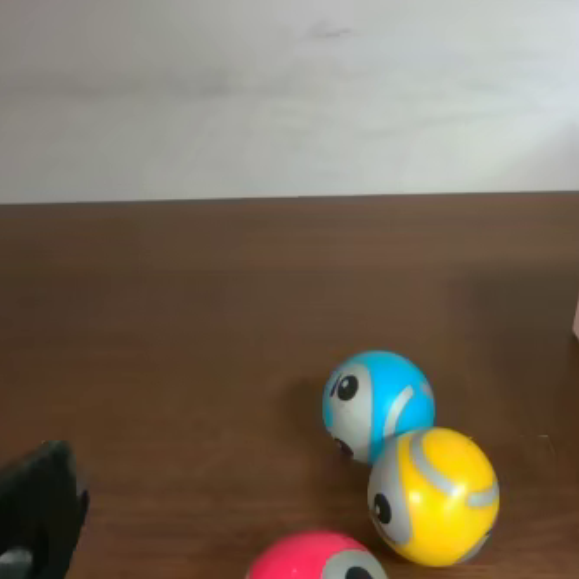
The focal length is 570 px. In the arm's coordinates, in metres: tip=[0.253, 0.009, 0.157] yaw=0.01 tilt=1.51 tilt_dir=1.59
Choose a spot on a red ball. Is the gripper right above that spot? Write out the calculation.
Red ball: at (312, 553)
Spot straight below the gripper: below the image
Offset right in the image ≈ -0.018 m
Offset up in the image ≈ 0.060 m
Image right, in the arm's axes = (cos(yaw), sin(yaw)) = (cos(0.01), sin(0.01)) = (1.000, 0.010)
Image up, in the arm's axes = (-sin(yaw), cos(yaw)) = (-0.010, 1.000)
Move = offset right · image right + offset up · image up = -0.018 · (1.000, 0.010) + 0.060 · (-0.010, 1.000) = (-0.019, 0.060) m
Goal = tip + move = (0.253, 0.009) + (-0.019, 0.060) = (0.234, 0.069) m
Length of the move = √((-0.019)² + 0.060²) = 0.063 m
Lined up (within 0.02 m)? 0.063 ≥ 0.02, so no
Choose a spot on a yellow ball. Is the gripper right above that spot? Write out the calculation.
Yellow ball: at (432, 481)
Spot straight below the gripper: below the image
Offset right in the image ≈ 0.029 m
Offset up in the image ≈ 0.093 m
Image right, in the arm's axes = (cos(yaw), sin(yaw)) = (cos(0.01), sin(0.01)) = (1.000, 0.010)
Image up, in the arm's axes = (-sin(yaw), cos(yaw)) = (-0.010, 1.000)
Move = offset right · image right + offset up · image up = 0.029 · (1.000, 0.010) + 0.093 · (-0.010, 1.000) = (0.028, 0.093) m
Goal = tip + move = (0.253, 0.009) + (0.028, 0.093) = (0.281, 0.102) m
Length of the move = √(0.028² + 0.093²) = 0.097 m
Lined up (within 0.02 m)? 0.097 ≥ 0.02, so no
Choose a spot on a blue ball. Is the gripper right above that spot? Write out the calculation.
Blue ball: at (378, 397)
Spot straight below the gripper: below the image
Offset right in the image ≈ 0.007 m
Offset up in the image ≈ 0.144 m
Image right, in the arm's axes = (cos(yaw), sin(yaw)) = (cos(0.01), sin(0.01)) = (1.000, 0.010)
Image up, in the arm's axes = (-sin(yaw), cos(yaw)) = (-0.010, 1.000)
Move = offset right · image right + offset up · image up = 0.007 · (1.000, 0.010) + 0.144 · (-0.010, 1.000) = (0.006, 0.144) m
Goal = tip + move = (0.253, 0.009) + (0.006, 0.144) = (0.259, 0.153) m
Length of the move = √(0.006² + 0.144²) = 0.144 m
Lined up (within 0.02 m)? 0.144 ≥ 0.02, so no
